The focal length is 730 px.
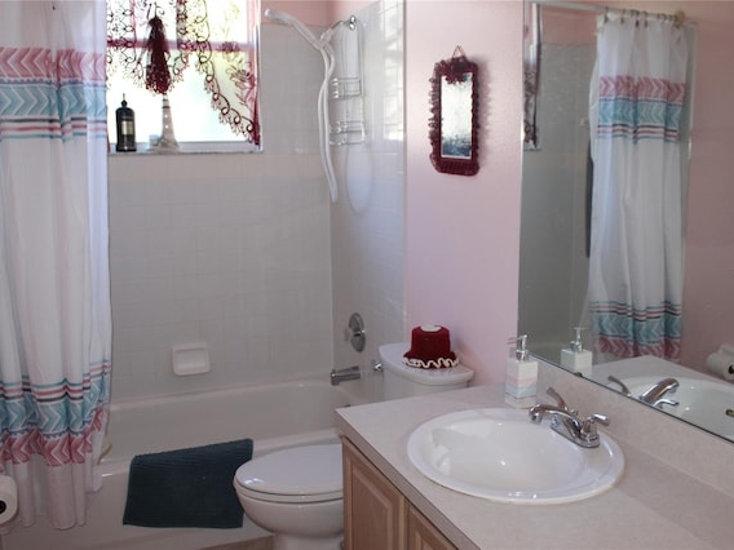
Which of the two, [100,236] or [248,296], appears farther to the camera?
[248,296]

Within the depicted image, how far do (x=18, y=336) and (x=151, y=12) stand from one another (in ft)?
4.97

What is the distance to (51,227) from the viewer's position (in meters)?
2.25

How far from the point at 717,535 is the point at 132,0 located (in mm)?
2879

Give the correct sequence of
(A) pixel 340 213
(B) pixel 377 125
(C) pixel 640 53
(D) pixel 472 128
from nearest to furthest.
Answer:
1. (C) pixel 640 53
2. (D) pixel 472 128
3. (B) pixel 377 125
4. (A) pixel 340 213

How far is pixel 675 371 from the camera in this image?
144cm

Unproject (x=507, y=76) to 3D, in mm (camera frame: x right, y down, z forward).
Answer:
(379, -536, 1966)

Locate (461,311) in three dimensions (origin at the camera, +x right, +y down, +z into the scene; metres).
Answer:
(0.30, 0.12, 2.30)

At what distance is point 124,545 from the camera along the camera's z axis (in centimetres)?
267

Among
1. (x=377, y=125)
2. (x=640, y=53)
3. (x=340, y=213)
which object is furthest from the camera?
(x=340, y=213)

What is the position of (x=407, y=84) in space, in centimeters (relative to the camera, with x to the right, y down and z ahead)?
(14, -66, 253)

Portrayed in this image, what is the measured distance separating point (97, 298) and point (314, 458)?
891 mm

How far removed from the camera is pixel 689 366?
1.42m

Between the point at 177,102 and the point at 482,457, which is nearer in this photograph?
the point at 482,457

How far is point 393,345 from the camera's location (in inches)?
99.2

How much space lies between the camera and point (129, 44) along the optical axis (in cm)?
307

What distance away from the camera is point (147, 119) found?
128 inches

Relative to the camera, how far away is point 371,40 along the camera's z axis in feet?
9.27

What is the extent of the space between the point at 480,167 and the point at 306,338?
68.4 inches

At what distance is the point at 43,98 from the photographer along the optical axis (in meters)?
2.18

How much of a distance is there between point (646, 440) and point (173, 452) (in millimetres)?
1805

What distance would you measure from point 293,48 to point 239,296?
1178mm

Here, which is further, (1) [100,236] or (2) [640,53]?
(1) [100,236]
